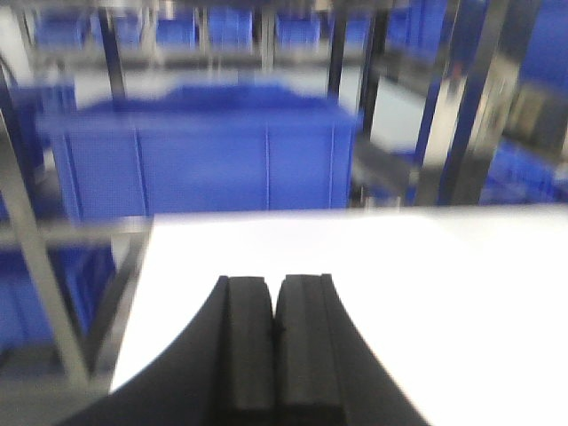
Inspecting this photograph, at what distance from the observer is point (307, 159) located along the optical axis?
0.667 m

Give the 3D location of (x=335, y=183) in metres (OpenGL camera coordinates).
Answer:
(0.098, 0.016, -0.686)

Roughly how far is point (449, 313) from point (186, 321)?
278 millimetres

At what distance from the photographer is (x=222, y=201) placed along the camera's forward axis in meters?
0.684

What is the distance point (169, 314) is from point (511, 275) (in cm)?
39.8

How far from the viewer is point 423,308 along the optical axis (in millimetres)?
475

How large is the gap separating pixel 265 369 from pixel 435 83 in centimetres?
64.4

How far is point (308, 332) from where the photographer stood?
0.090 metres

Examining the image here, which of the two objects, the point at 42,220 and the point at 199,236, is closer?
the point at 199,236

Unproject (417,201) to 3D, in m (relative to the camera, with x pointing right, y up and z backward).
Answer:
(0.239, -0.014, -0.729)

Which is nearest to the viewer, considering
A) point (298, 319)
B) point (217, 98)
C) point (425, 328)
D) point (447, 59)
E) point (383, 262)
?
point (298, 319)

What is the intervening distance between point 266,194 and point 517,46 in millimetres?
424

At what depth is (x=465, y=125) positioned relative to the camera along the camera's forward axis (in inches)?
28.16

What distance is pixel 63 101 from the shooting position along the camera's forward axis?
3.999 feet

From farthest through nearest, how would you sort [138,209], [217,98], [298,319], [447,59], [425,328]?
[217,98] → [138,209] → [447,59] → [425,328] → [298,319]

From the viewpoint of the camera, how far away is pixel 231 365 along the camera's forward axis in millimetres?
84

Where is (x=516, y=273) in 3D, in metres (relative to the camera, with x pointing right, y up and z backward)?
(0.291, -0.096, -0.529)

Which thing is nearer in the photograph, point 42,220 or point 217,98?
point 42,220

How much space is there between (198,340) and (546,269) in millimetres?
572

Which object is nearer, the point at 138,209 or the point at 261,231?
the point at 261,231

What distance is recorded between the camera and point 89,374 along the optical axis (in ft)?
3.008

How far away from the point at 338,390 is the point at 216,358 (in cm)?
2.2

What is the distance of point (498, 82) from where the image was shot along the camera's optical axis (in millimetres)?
662
